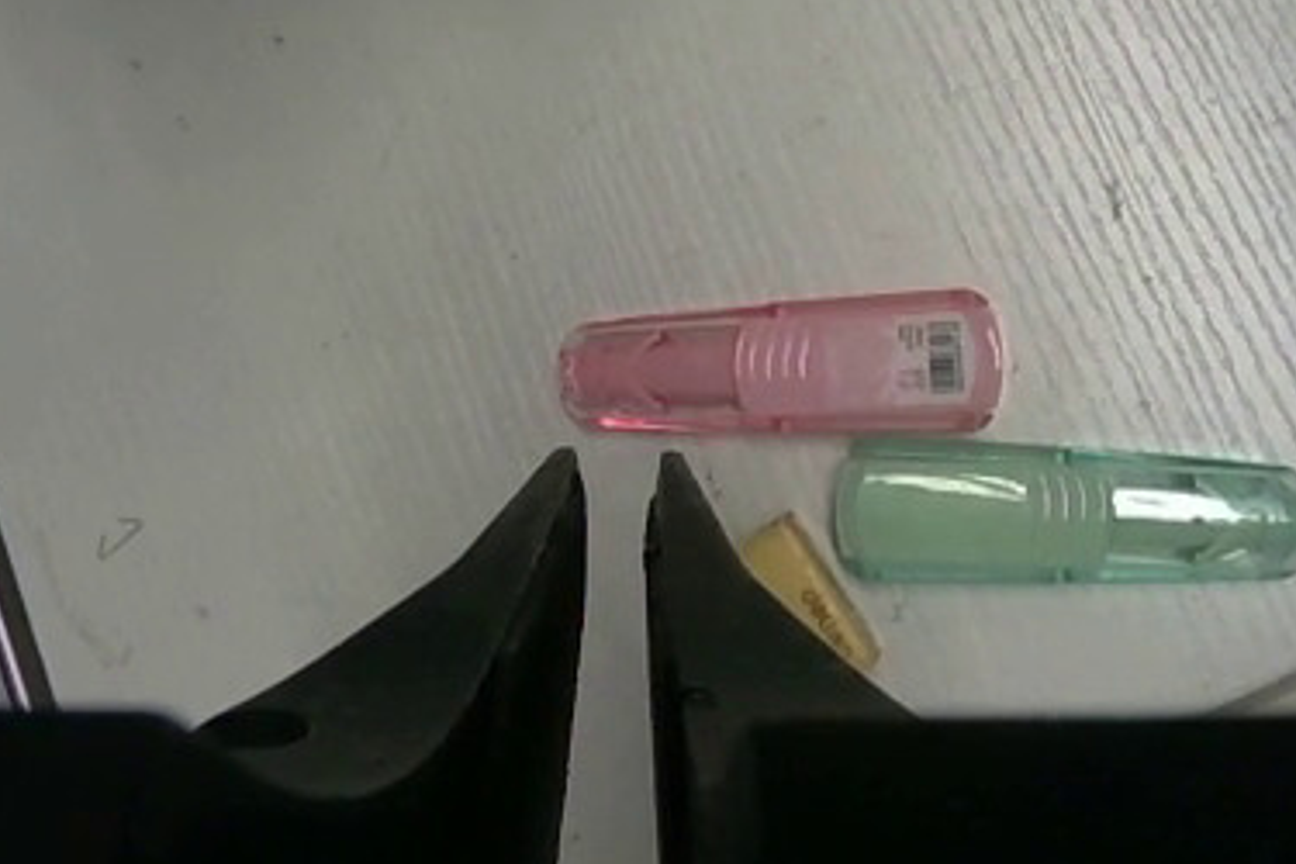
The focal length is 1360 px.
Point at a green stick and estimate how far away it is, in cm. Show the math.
Location: (1073, 516)
Endpoints: (1076, 451), (1076, 585)
Apparent size = 585 - 451 = 134 px
Actual size ≈ 2.4 cm
Depth = focal length · actual size / apparent size = 1360 · 2.4 / 134 = 24.4 cm
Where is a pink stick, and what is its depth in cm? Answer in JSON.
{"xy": [782, 364], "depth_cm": 25.4}
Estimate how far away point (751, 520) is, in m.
0.27
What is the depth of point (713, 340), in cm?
26.0
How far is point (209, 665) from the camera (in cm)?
28.9
